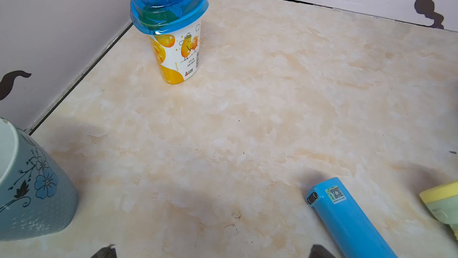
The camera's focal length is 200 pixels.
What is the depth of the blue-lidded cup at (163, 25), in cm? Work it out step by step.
True size: about 8.3 cm
Edges: (131, 20), (199, 32)
Apparent size = sqrt((199 - 131)^2 + (32 - 20)^2) = 69 px
Distance from the camera = focal length * true size / apparent size = 200 * 8.3 / 69 = 24.1 cm
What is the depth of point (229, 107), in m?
0.294
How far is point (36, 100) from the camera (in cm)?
33.4
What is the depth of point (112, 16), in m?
0.417
